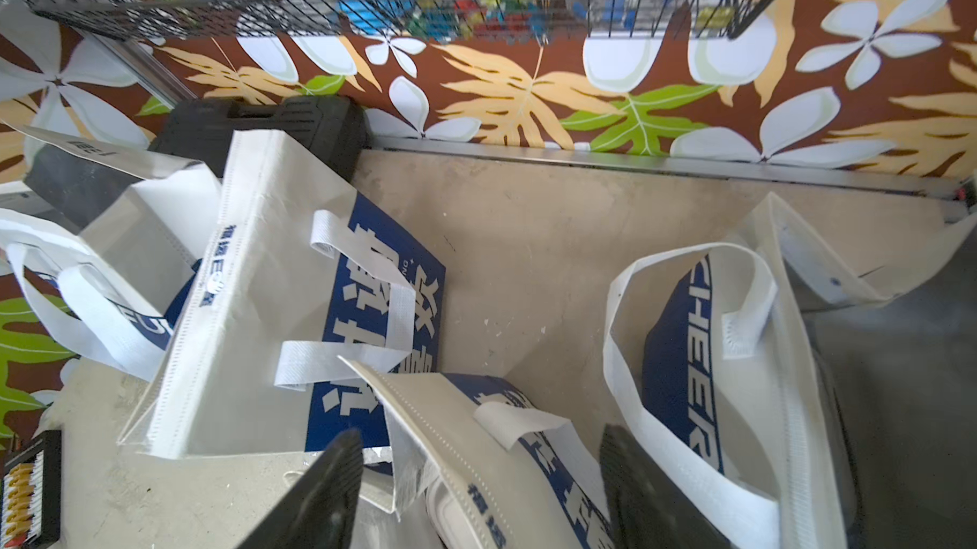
Q1. Tell me whether the jaws would still fall short of the blue-and-white takeout bag seen at column 318, row 283 once pushed 300 millimeters along their axis.
[1] No
[2] Yes
A1. 1

Q2. how far left or right do the fingers have to go to be in line with the blue-and-white takeout bag seen at column 318, row 283
[1] 121 millimeters right
[2] 121 millimeters left
A2. 2

